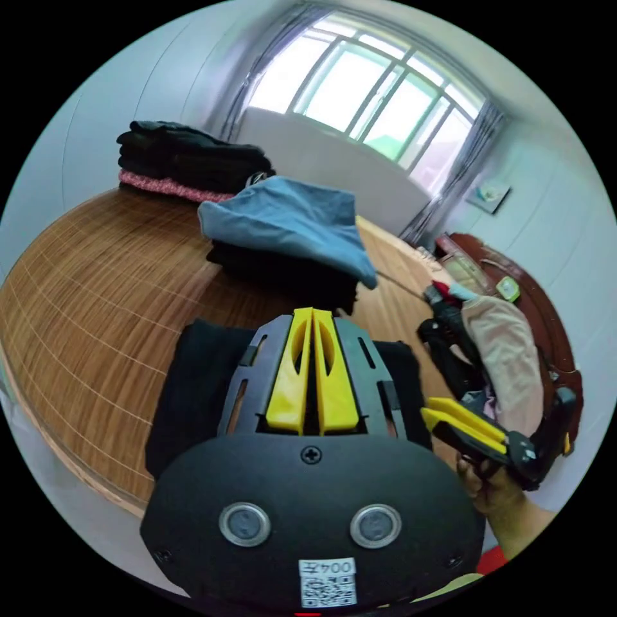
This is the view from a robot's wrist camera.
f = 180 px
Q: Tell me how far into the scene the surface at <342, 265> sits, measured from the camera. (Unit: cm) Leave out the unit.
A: 31.4
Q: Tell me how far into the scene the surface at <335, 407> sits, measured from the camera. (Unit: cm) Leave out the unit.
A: 6.5
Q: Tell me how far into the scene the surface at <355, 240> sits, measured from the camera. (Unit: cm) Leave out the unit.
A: 41.0
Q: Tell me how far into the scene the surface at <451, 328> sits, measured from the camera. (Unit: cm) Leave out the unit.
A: 59.7
